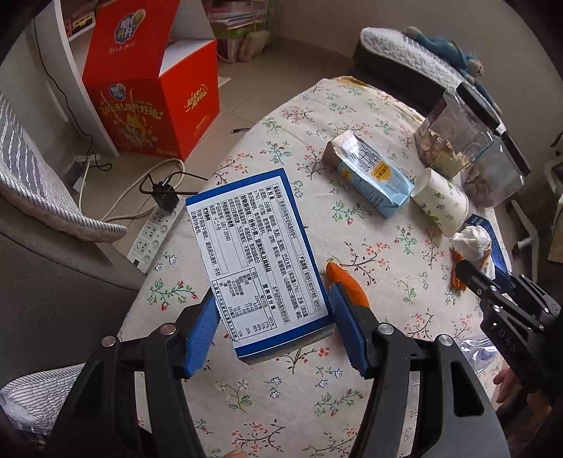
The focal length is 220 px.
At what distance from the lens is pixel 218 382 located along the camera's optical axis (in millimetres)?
160

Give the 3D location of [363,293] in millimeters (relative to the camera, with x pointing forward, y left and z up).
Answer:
(193, -83, -58)

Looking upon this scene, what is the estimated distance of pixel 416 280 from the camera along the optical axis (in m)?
0.224

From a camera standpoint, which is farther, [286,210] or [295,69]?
[295,69]

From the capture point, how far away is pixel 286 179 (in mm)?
112

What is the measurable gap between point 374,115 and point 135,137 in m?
0.602

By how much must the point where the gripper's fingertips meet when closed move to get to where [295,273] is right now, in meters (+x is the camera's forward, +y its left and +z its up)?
(-0.025, -0.009, 0.015)

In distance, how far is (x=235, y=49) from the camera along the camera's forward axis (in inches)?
29.57

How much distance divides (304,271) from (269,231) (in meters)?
0.026

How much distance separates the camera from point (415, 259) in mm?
233

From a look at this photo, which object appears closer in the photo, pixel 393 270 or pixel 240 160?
pixel 393 270

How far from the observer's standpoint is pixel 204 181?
1.757 ft

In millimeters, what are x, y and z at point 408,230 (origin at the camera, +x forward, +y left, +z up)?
(248, -172, 4)

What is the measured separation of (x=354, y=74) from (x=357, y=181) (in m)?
0.494

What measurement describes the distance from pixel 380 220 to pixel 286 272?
7.45 inches

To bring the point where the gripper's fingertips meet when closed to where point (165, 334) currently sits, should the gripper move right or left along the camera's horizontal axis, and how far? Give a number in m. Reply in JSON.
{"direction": "left", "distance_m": 0.042}

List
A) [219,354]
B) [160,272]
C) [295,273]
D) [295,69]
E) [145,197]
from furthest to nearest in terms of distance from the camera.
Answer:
[295,69] → [145,197] → [160,272] → [219,354] → [295,273]

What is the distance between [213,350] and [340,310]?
137mm

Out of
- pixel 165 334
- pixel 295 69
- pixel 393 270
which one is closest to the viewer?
pixel 165 334

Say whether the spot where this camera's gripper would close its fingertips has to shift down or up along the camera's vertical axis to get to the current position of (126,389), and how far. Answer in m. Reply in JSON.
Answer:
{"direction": "down", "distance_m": 0.022}

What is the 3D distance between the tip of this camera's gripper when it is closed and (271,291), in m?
0.029

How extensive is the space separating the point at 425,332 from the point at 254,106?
0.794 m

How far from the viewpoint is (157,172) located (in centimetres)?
52.6

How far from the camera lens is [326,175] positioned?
260 mm

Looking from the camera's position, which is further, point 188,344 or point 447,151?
point 447,151

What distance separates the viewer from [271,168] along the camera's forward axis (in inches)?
9.95

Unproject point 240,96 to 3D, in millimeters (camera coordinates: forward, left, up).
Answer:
(697, 141, 520)
